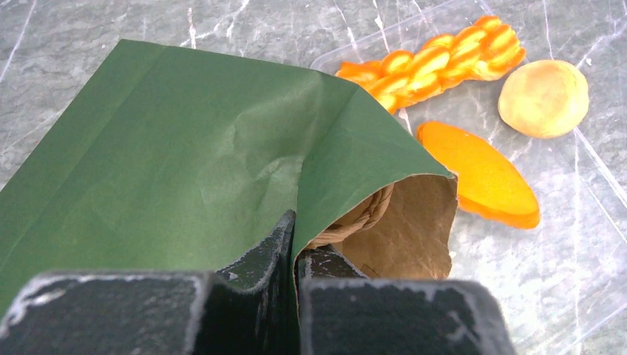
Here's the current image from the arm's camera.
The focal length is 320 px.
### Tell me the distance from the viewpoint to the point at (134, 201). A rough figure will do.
Looks like 0.24 metres.

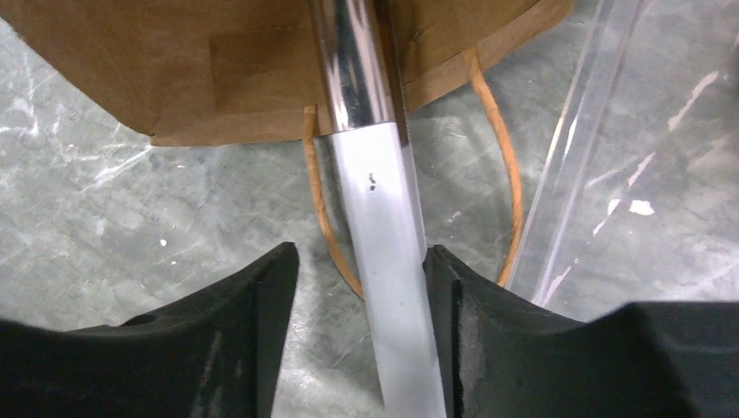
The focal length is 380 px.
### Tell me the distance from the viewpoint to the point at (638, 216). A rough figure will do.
Looks like 0.15 metres.

